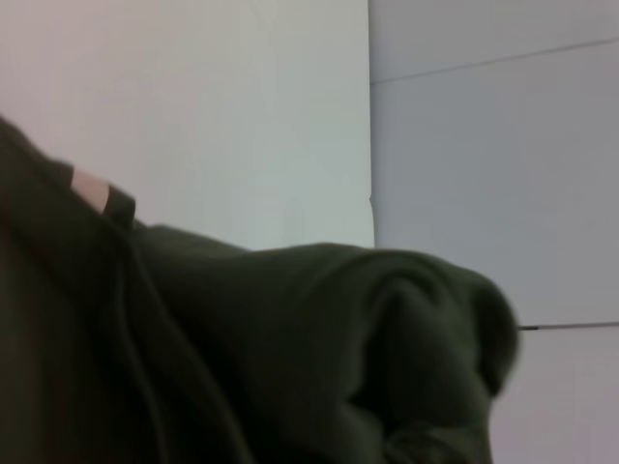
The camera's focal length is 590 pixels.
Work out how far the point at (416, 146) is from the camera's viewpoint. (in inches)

Somewhere near 33 in.

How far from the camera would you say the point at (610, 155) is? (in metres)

Maybe 0.75 m.

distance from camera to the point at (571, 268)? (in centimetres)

That's 74 cm.

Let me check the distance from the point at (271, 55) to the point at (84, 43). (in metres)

Roughly 0.23 m.

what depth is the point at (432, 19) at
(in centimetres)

Looks like 89 cm.

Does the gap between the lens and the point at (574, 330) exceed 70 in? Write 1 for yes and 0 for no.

0

